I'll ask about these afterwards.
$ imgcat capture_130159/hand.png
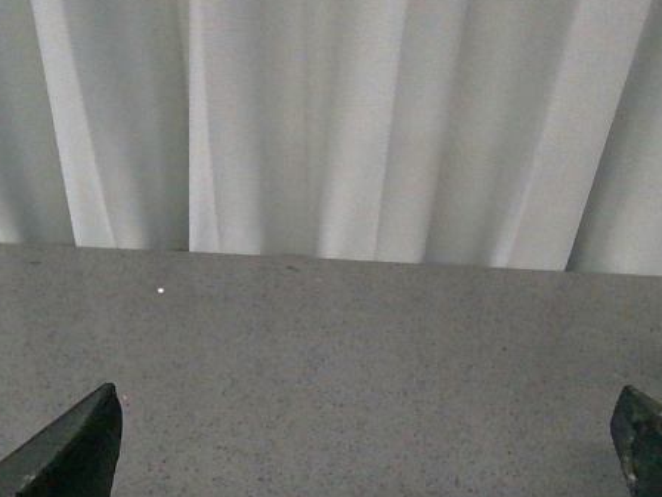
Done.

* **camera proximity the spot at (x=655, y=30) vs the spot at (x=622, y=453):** the spot at (x=622, y=453)
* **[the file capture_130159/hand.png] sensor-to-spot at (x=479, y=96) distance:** 60.1 centimetres
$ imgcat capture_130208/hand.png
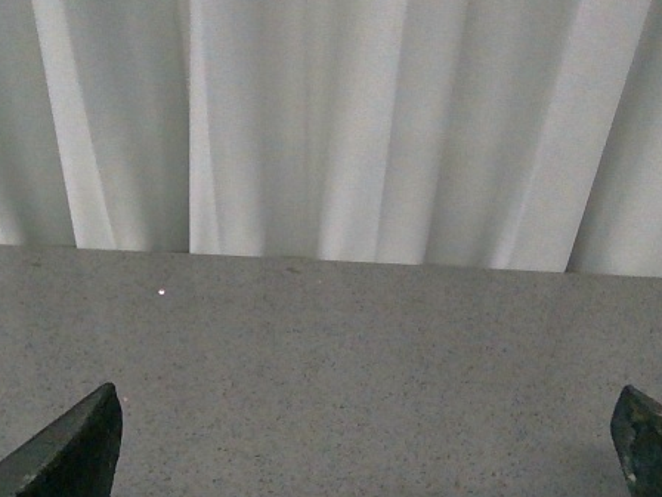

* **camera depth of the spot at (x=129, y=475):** 40.2 centimetres
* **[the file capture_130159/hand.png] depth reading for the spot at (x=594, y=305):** 62.3 centimetres
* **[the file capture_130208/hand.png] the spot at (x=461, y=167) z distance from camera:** 64.1 centimetres
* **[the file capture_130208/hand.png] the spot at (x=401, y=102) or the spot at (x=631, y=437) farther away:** the spot at (x=401, y=102)
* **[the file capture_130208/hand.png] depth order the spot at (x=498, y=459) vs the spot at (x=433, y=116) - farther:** the spot at (x=433, y=116)
